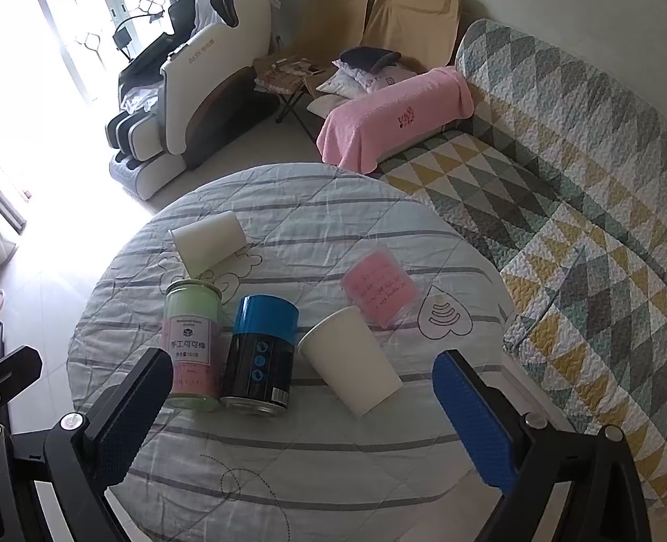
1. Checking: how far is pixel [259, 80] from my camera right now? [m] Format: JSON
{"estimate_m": 1.647}
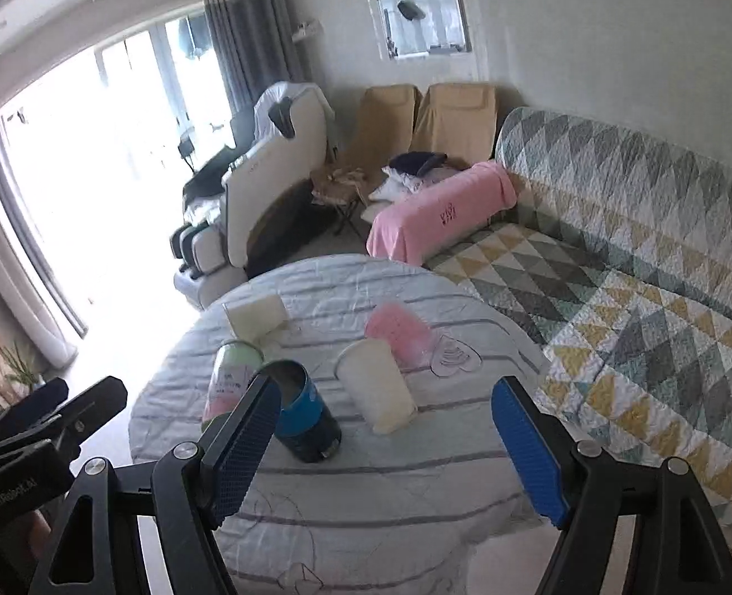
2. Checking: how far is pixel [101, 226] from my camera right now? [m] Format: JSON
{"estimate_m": 2.275}
